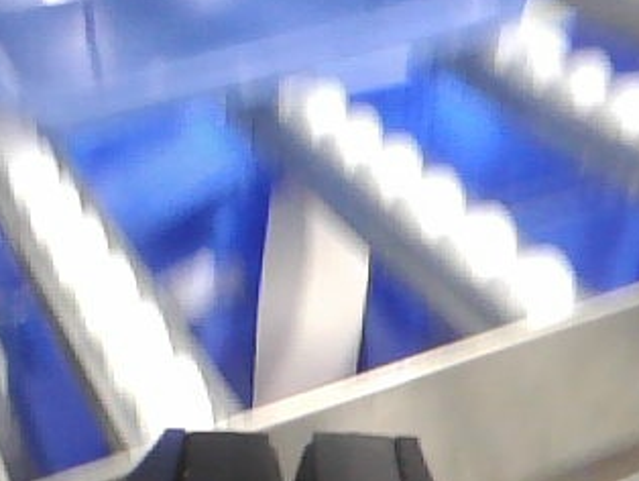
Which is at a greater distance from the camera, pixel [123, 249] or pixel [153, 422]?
pixel [123, 249]
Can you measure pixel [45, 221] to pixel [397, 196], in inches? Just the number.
5.9
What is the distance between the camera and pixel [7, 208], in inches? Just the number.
16.8
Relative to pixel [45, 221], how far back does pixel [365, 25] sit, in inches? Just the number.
5.6
